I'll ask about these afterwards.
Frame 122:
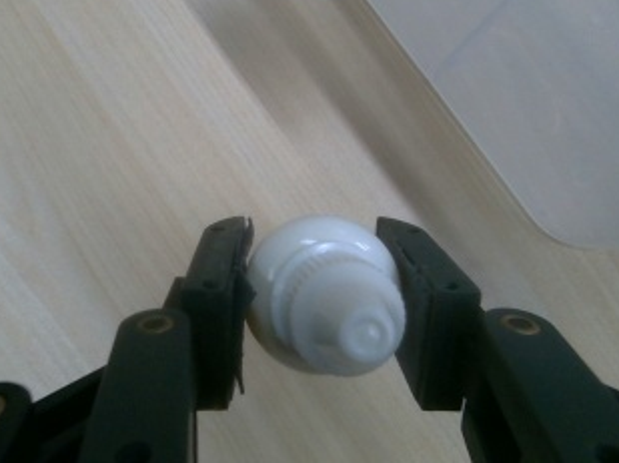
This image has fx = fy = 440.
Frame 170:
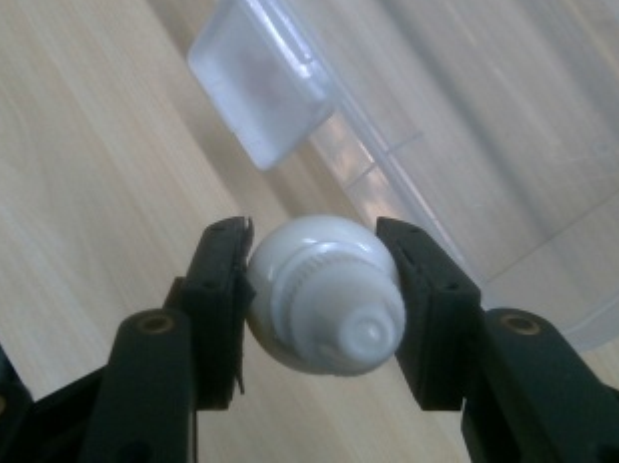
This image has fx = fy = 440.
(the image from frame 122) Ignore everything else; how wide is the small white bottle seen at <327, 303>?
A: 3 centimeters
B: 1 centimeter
A: 3 centimeters
